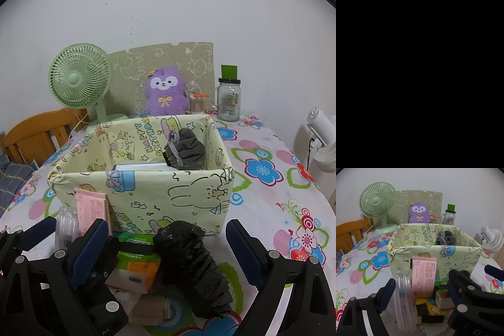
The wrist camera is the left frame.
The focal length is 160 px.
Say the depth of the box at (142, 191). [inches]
5.4 in
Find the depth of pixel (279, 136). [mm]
619 mm
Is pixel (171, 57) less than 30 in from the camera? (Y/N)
Y
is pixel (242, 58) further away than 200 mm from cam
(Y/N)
Y
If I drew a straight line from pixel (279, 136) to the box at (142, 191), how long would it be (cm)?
75.7 cm
